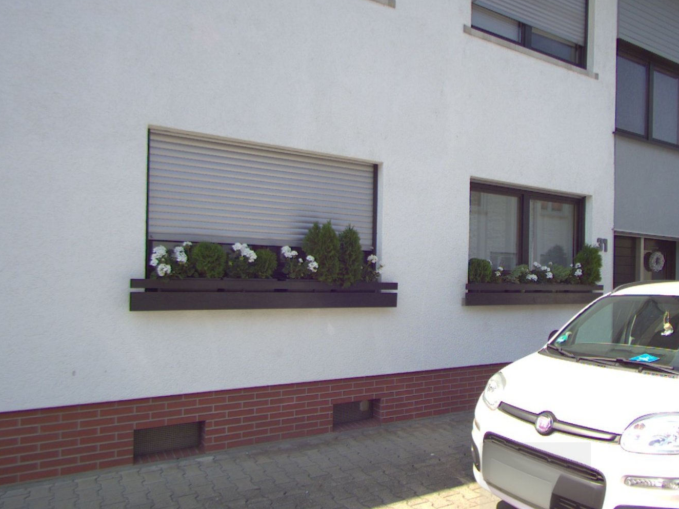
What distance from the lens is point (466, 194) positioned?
20.6ft

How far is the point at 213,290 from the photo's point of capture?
13.8ft

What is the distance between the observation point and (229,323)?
4261 millimetres

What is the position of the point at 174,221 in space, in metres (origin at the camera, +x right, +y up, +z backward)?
(-1.36, 0.26, -4.24)

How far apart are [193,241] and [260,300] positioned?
730 millimetres

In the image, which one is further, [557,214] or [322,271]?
[557,214]

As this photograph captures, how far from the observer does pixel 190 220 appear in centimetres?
428

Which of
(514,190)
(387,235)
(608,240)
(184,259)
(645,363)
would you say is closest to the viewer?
(645,363)

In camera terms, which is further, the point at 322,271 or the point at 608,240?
the point at 608,240

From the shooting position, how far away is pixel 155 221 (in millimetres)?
4174

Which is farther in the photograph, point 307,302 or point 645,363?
point 307,302

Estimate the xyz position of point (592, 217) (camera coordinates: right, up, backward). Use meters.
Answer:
(3.38, 0.48, -6.65)

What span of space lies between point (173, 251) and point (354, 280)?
167 centimetres

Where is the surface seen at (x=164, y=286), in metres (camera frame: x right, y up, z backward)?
(-1.36, -0.24, -4.00)

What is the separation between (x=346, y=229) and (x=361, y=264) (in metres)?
0.41

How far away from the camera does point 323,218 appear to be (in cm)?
482

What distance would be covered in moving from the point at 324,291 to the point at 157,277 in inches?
57.4

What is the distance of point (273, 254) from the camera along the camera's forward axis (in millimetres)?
4860

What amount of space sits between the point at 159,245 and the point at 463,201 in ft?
10.5

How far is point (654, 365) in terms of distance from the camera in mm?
2962

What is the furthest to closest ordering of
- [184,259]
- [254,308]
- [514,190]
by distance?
[514,190]
[254,308]
[184,259]

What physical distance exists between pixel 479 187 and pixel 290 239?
2.49 meters

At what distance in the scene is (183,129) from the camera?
4244mm
